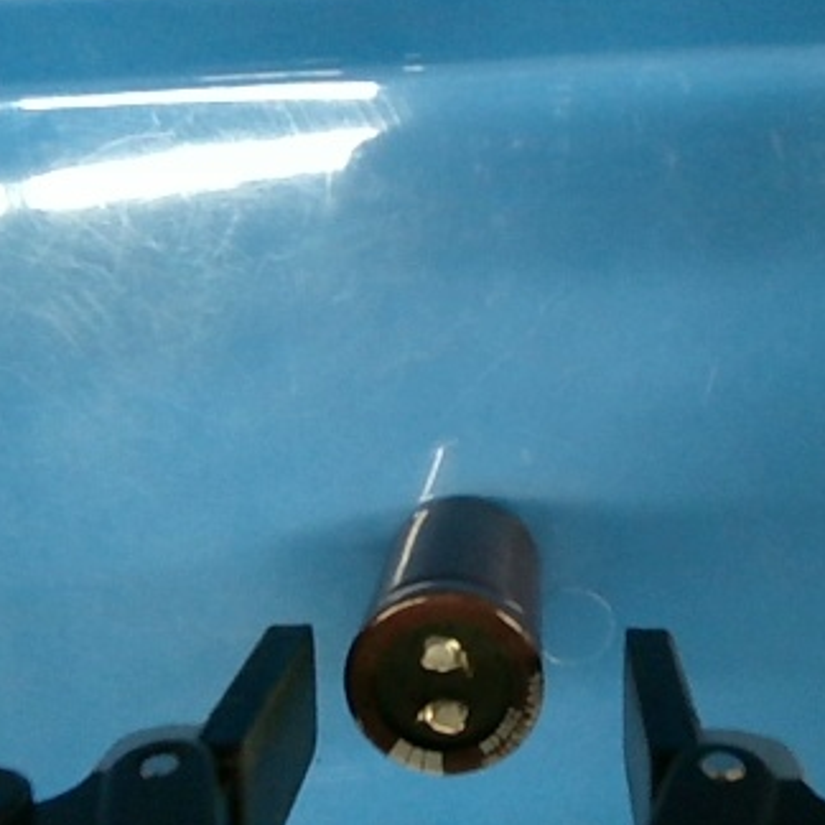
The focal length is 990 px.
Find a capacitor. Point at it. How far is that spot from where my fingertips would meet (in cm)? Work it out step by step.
Where the fingertips would meet: at (465, 715), depth ≈ 16.4 cm
Capacitor: at (444, 668), depth ≈ 13.1 cm
Ahead = object depth - fingertip depth = 13.1 - 16.4 = -3.3 cm
Right of the fingertips ≈ -0.1 cm
Down from the fingertips ≈ -1.9 cm
Total distance = √(ahead² + right² + down²) = √((-3.3)² + (-0.1)² + (-1.9)²) = 3.8 cm
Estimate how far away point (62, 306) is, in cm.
18.3
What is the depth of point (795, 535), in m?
0.189
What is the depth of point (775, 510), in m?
0.188
